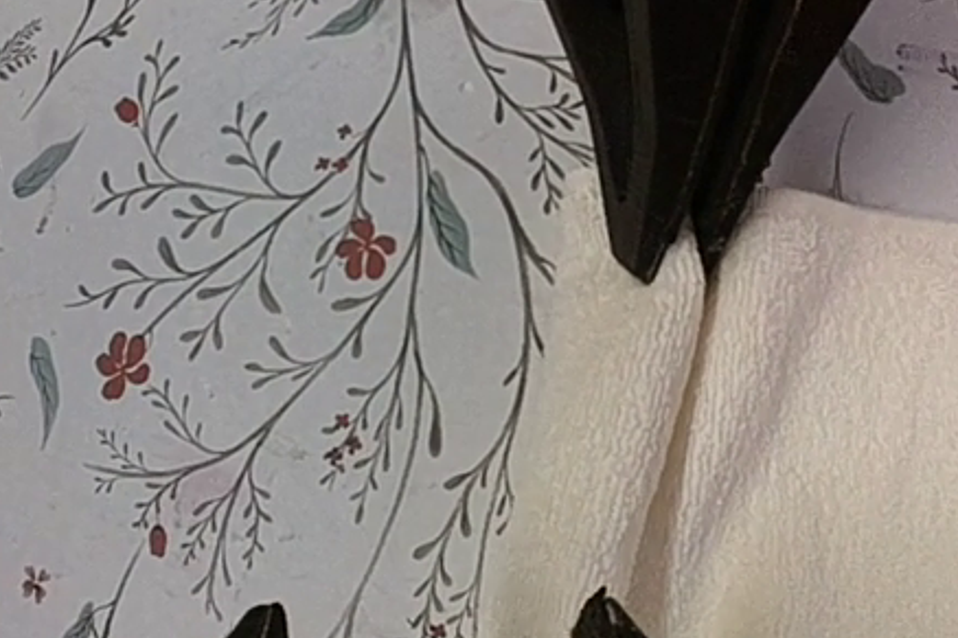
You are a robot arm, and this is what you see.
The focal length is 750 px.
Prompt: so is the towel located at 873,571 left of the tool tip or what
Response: No

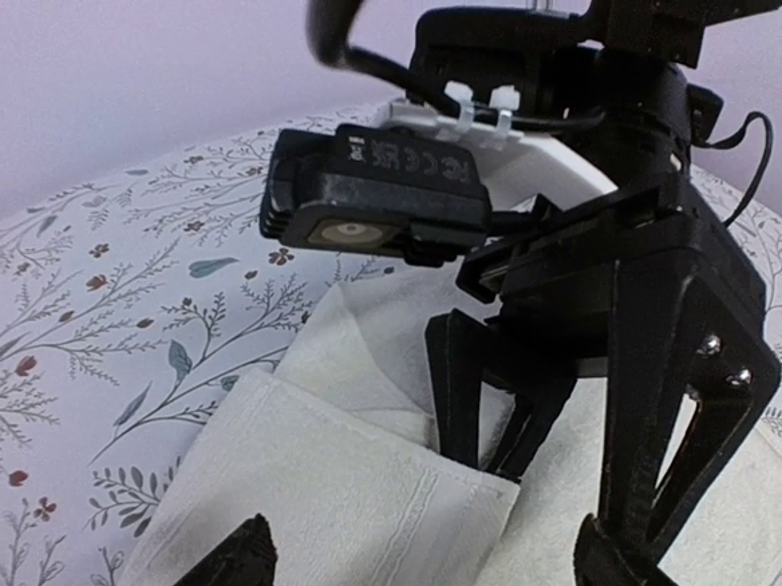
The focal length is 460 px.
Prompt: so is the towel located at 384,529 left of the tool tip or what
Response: Yes

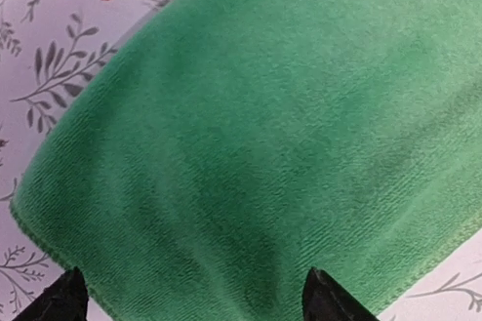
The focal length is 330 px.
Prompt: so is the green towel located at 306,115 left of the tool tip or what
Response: No

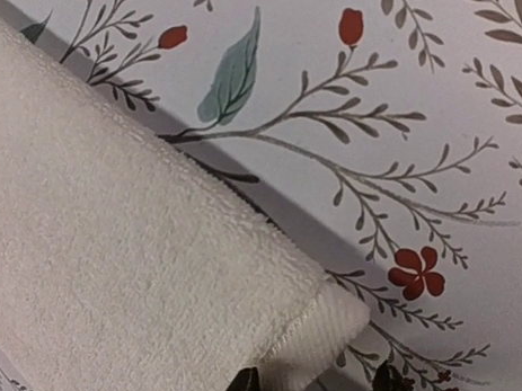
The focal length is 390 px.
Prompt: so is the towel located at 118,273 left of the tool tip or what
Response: Yes

